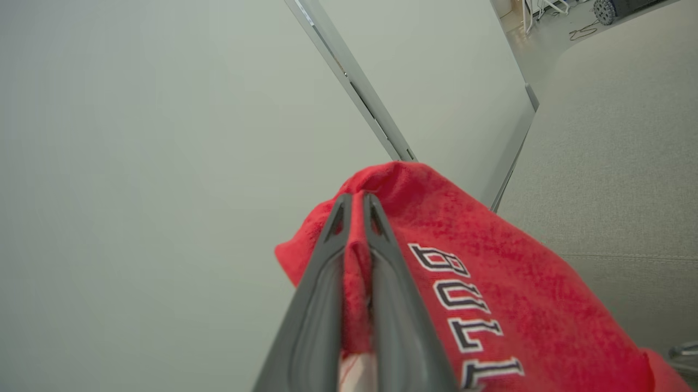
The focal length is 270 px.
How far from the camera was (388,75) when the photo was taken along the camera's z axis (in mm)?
745

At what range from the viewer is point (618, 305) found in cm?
37.7

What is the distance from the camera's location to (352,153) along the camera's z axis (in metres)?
0.65

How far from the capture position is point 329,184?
0.60 meters

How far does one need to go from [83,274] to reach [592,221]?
2.524 feet

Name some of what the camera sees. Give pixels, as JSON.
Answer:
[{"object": "red cloth", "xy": [491, 273]}]

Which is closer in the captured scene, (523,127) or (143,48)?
(143,48)

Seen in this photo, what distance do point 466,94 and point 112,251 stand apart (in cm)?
105.8

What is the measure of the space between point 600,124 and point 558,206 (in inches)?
9.90

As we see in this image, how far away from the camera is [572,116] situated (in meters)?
0.64

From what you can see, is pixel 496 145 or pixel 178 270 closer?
pixel 178 270

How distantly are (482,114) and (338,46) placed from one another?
2.108 feet

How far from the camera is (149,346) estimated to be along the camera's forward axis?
0.38 m

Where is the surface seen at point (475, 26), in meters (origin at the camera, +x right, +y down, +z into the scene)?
(0.497, -0.633, 1.022)

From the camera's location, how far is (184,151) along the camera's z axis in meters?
0.43

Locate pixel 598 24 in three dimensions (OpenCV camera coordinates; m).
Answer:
(1.944, -1.271, 1.938)

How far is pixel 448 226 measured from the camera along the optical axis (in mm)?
132

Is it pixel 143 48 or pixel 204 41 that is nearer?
pixel 143 48
